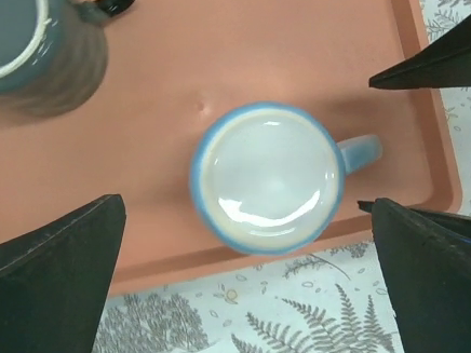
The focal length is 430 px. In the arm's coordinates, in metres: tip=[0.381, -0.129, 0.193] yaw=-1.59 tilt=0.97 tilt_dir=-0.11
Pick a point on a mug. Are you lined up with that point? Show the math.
Mug: at (270, 171)
Where the gripper would land if lowered straight down: (231, 202)
Offset right in the picture ≈ 0.020 m
Offset up in the picture ≈ 0.016 m
Picture right, in the arm's axes = (cos(yaw), sin(yaw)) = (cos(-1.59), sin(-1.59)) = (-0.019, -1.000)
Picture up, in the arm's axes = (-sin(yaw), cos(yaw)) = (1.000, -0.019)
Move = offset right · picture right + offset up · picture up = 0.020 · (-0.019, -1.000) + 0.016 · (1.000, -0.019) = (0.016, -0.020) m
New position = tip + move = (0.381, -0.129) + (0.016, -0.020) = (0.397, -0.149) m
Distance to move = √(0.016² + (-0.020)²) = 0.026 m
Lined up (within 0.02 m)? 0.026 ≥ 0.02, so no
